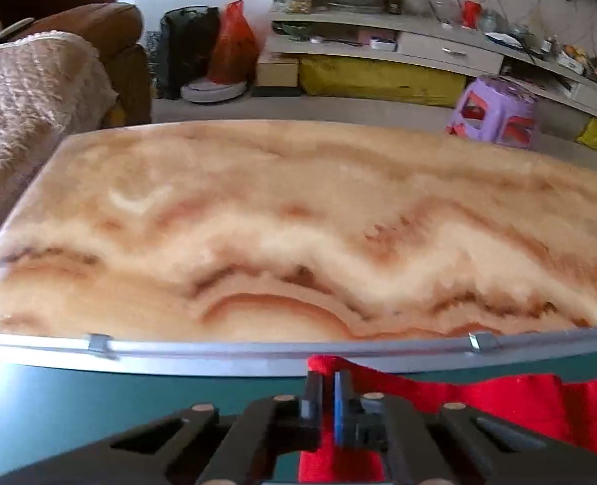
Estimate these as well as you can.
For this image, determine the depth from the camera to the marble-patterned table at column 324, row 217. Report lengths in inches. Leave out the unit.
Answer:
11.4
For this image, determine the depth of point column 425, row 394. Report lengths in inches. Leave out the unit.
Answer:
6.2
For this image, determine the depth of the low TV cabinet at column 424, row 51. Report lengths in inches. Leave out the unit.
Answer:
54.7
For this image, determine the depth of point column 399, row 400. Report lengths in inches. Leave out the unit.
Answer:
3.7
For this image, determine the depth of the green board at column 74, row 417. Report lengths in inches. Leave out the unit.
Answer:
6.2
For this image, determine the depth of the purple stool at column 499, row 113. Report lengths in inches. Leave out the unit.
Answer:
44.6
